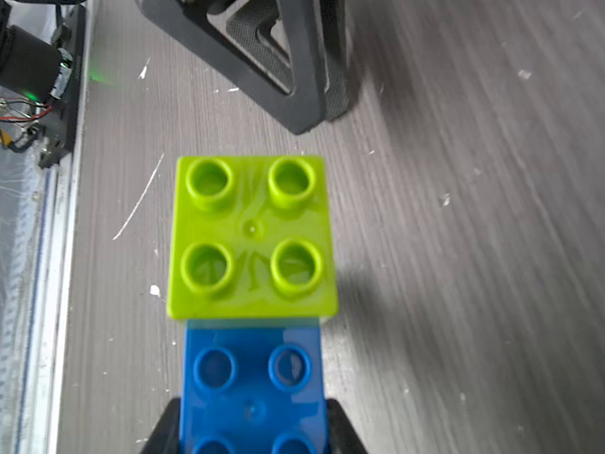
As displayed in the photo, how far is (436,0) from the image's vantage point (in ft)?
0.567

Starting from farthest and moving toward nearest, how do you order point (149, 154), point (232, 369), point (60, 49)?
point (60, 49), point (149, 154), point (232, 369)

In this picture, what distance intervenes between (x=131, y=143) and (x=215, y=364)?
0.907ft

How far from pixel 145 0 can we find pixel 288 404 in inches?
5.23

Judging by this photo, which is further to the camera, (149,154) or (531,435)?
(149,154)

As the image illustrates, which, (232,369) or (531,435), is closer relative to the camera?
(232,369)

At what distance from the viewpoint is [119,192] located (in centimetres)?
29.6

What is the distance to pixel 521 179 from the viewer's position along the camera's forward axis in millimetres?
143

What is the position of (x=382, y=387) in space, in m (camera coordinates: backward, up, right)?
(-0.156, -0.060, 0.031)

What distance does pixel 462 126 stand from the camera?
15.7 cm

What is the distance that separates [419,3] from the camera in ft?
0.581

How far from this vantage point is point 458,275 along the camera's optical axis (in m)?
0.149

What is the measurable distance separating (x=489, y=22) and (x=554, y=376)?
12.8 centimetres

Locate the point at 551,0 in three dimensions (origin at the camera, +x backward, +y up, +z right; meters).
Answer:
(-0.147, 0.081, 0.095)

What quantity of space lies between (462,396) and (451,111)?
0.342 ft

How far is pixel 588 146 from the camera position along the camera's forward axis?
0.134 metres

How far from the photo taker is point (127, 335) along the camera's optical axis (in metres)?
0.255

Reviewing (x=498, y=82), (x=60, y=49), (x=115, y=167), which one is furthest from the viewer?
(x=60, y=49)

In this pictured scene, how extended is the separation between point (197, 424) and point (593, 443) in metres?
0.119

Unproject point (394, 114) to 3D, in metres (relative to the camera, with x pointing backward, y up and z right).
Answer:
(-0.174, 0.049, 0.042)

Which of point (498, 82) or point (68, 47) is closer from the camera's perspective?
point (498, 82)

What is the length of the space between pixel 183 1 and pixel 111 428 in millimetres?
251

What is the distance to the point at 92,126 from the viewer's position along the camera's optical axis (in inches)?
13.87
